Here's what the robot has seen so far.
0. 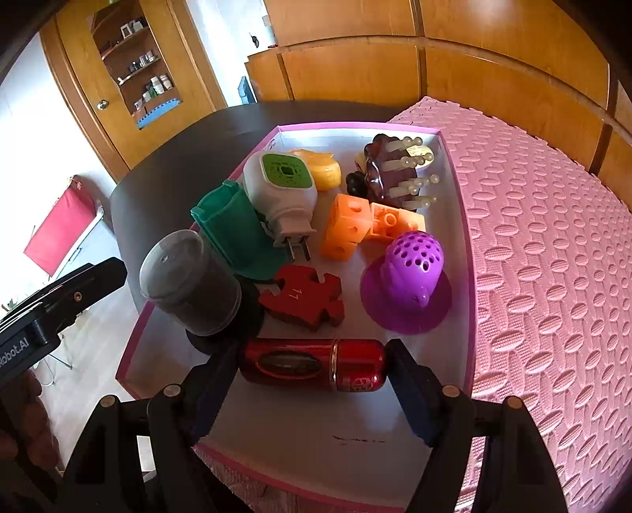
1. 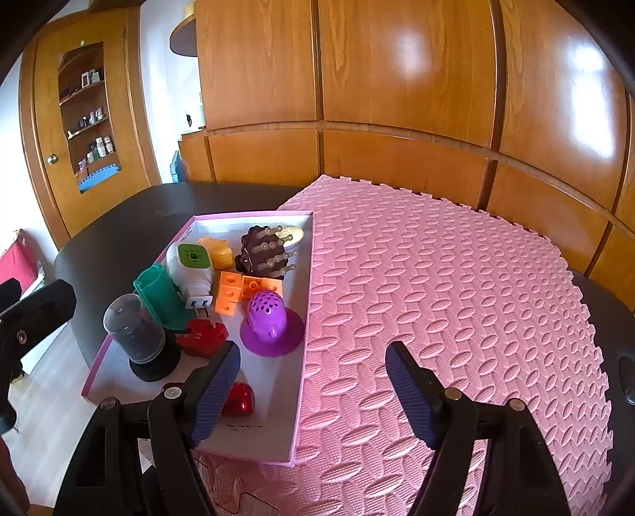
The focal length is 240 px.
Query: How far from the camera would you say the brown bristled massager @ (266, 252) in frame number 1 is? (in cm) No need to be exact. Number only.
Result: 23
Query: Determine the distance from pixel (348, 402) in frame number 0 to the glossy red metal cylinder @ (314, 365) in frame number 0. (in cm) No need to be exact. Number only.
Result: 3
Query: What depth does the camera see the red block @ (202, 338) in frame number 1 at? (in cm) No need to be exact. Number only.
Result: 19
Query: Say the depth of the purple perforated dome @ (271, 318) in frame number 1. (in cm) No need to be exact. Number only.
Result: 18
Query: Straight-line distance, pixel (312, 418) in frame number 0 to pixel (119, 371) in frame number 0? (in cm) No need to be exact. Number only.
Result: 12
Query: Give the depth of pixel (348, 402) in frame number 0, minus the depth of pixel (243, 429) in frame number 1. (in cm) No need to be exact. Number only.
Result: -3
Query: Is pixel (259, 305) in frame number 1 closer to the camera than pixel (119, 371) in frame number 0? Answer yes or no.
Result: No
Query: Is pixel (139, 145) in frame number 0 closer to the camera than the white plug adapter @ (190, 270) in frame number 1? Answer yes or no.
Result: No
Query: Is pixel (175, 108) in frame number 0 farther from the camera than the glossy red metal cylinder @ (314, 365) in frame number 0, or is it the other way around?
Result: pixel (175, 108) in frame number 0
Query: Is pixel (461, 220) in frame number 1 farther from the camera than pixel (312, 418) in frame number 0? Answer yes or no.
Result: Yes
